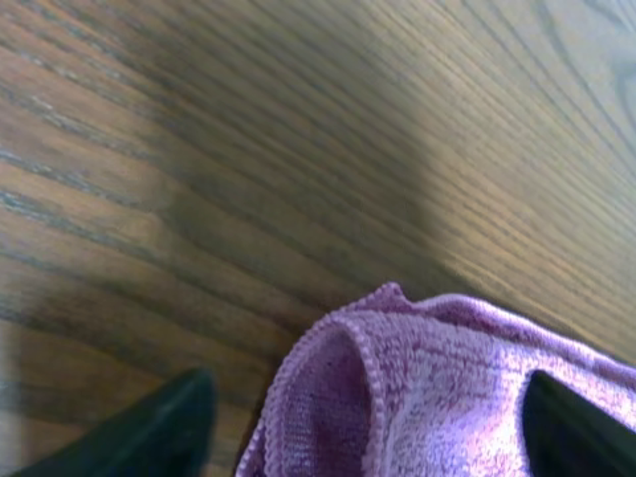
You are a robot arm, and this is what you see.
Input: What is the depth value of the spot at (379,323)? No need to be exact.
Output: Approx. 10 cm.
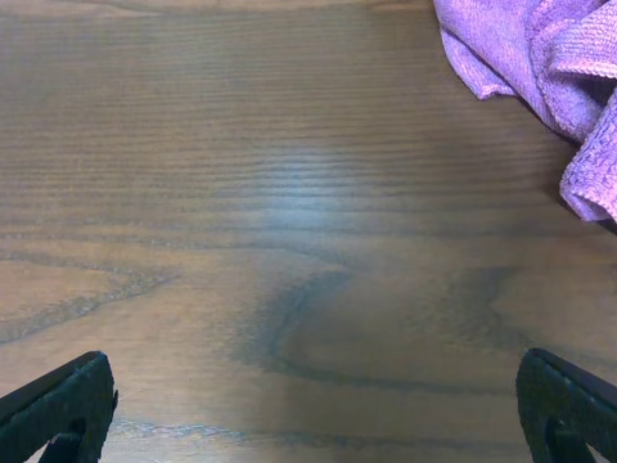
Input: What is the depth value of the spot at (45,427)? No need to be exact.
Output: Approx. 8 cm.
